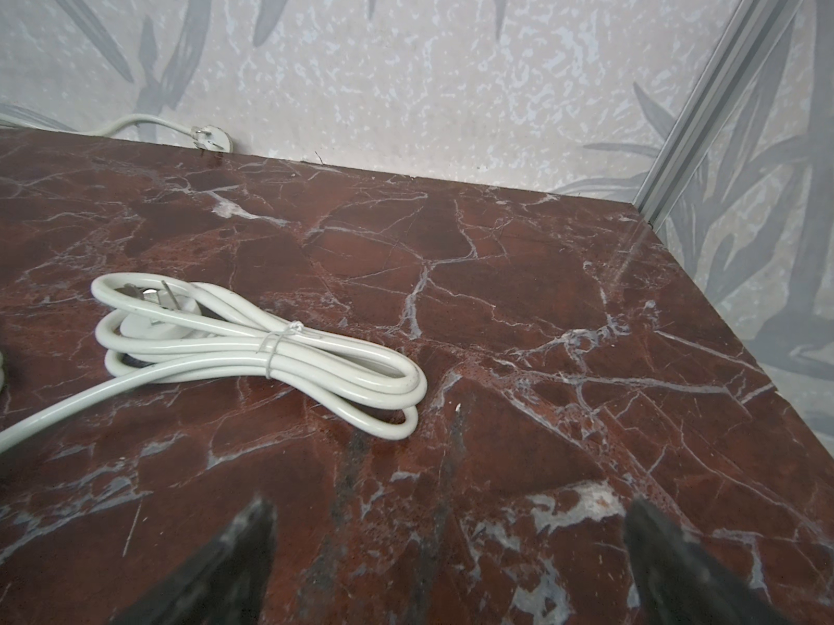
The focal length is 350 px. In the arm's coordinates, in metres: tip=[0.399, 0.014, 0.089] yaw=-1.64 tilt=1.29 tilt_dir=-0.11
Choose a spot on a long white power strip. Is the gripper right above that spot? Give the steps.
Long white power strip: at (157, 330)
Spot straight below the gripper: (417, 590)
Error right in the image ≈ -0.140 m
Error up in the image ≈ 0.094 m
Image right, in the arm's axes = (cos(yaw), sin(yaw)) = (cos(-1.64), sin(-1.64)) = (-0.069, -0.998)
Image up, in the arm's axes = (-sin(yaw), cos(yaw)) = (0.998, -0.069)
Move = error right · image right + error up · image up = -0.140 · (-0.069, -0.998) + 0.094 · (0.998, -0.069) = (0.103, 0.133) m
New position = tip + move = (0.399, 0.014) + (0.103, 0.133) = (0.502, 0.147) m
Length of the move = √(0.103² + 0.133²) = 0.168 m
Lined up (within 0.02 m)? 0.168 ≥ 0.02, so no
